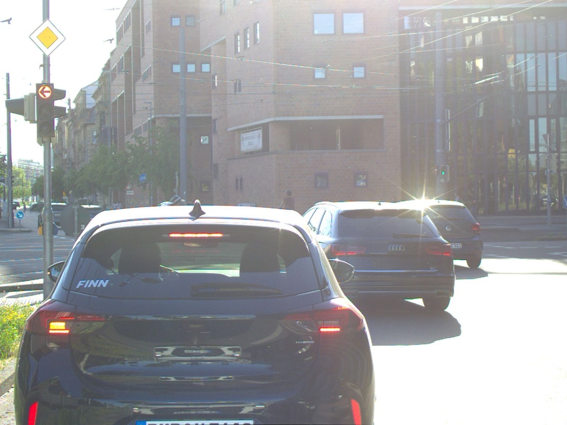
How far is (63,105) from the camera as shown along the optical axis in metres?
17.8

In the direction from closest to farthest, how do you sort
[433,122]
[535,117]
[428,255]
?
[428,255] → [535,117] → [433,122]

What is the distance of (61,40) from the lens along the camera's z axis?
18.1 m

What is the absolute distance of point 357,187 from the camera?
74677 mm

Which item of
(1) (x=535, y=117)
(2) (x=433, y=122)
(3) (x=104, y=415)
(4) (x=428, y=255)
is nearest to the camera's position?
(3) (x=104, y=415)

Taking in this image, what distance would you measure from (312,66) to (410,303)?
6067 cm

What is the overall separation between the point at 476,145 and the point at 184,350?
227ft

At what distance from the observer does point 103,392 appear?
5350 millimetres

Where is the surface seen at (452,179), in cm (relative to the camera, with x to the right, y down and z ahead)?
(926, -182, 6661)

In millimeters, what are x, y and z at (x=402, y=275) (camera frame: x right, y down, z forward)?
(1424, 749, 14576)

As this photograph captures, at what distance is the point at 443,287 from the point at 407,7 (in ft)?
202

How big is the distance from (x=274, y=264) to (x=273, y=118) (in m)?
72.4

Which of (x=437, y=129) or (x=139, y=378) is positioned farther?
(x=437, y=129)

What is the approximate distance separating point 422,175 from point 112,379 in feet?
231

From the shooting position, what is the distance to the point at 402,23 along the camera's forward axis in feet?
244

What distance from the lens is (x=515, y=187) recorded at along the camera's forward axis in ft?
237

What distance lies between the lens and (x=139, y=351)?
5271mm

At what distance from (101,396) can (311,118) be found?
233 ft

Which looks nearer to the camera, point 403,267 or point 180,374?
point 180,374

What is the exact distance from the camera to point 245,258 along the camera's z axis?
5.68m

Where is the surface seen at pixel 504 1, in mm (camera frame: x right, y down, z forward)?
(13496, -12778, 74313)

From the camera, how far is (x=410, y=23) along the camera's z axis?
246 ft

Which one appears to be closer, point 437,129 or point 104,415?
point 104,415
